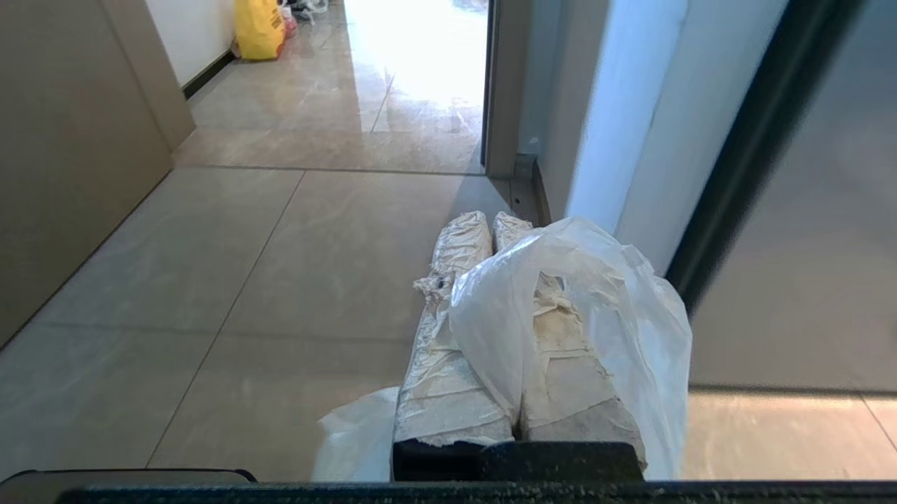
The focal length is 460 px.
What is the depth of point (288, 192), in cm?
129.7
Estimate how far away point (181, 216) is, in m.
1.212
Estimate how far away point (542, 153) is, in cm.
124.3
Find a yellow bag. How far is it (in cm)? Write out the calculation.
Location: (256, 36)
Opposite edges: (235, 29), (284, 29)
Size in pixels = 284 - 235 = 49 px
True size ≈ 20.9 cm
Depth = focal length × true size / size in pixels = 460 × 20.9 / 49 = 196.2 cm
